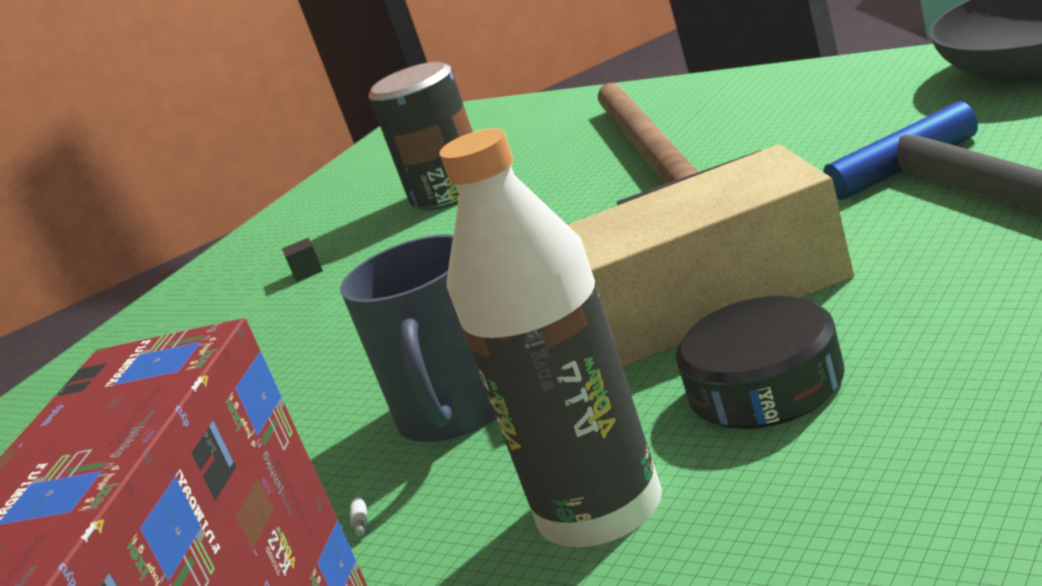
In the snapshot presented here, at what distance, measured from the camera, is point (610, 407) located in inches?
23.56

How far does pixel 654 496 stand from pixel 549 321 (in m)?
0.117

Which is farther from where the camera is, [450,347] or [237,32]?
[237,32]

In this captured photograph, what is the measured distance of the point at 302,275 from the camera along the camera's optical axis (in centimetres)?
106.2

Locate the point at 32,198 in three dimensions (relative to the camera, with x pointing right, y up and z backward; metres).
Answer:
(-1.322, 0.254, -3.489)

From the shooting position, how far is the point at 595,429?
1.955 ft

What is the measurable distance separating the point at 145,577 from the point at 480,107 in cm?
101.2

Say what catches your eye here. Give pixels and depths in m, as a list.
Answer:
- hammer (939, 161): 0.834 m

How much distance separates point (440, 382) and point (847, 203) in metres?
0.318

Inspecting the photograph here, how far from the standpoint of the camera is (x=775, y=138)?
39.94 inches

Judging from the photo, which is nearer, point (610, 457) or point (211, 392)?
point (211, 392)

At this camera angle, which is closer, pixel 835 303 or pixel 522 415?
pixel 522 415

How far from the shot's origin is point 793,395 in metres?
0.652

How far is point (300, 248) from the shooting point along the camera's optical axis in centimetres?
105.8

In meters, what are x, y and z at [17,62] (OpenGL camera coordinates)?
(-1.321, 0.605, -3.385)

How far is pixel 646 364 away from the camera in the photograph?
2.494 feet

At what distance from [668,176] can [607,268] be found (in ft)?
0.779

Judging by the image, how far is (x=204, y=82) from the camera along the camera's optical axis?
3.603 metres
